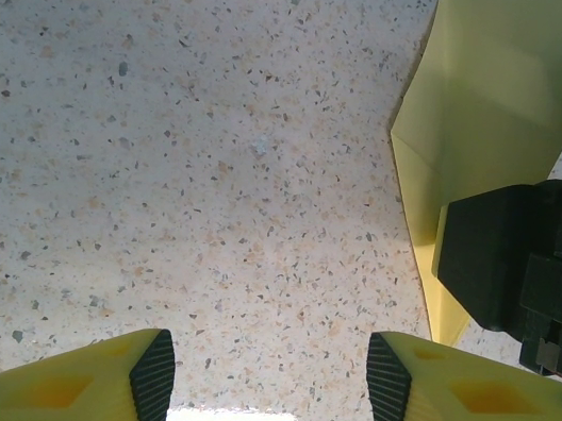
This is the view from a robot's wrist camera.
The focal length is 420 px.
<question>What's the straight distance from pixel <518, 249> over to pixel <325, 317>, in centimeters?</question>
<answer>8.8 cm</answer>
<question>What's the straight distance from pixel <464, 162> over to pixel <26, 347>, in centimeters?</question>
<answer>22.2 cm</answer>
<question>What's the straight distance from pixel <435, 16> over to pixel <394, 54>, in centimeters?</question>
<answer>3.8 cm</answer>
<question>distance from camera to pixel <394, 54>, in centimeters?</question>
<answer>21.3 cm</answer>
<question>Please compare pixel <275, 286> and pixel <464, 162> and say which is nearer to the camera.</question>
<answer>pixel <275, 286></answer>
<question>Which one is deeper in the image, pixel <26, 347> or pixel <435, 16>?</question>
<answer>pixel <435, 16></answer>
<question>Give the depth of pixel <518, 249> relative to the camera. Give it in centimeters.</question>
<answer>16.3 cm</answer>
